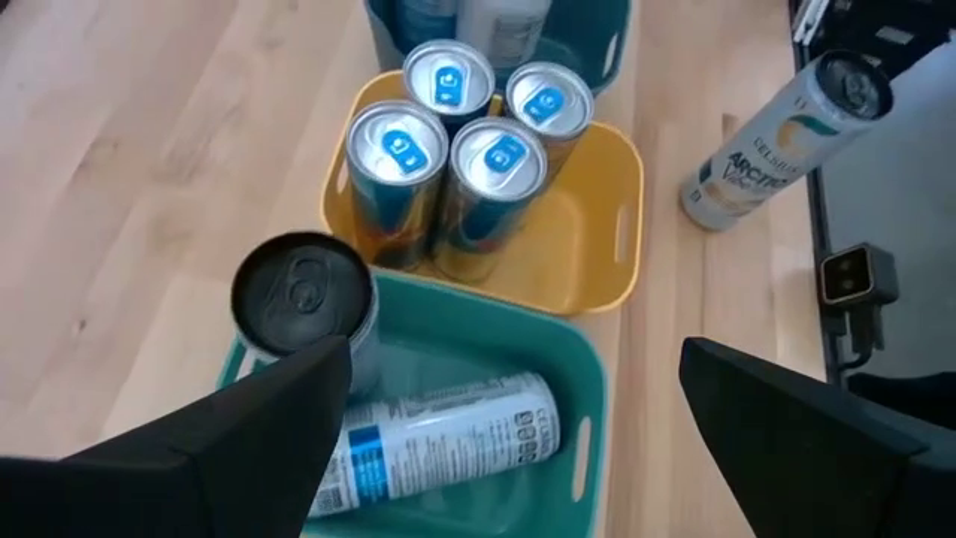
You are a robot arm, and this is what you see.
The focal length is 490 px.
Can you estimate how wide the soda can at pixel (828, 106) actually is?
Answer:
2.1 inches
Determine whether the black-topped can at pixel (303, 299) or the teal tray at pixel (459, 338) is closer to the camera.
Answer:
the black-topped can
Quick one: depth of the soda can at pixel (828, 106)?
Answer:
11.5 inches
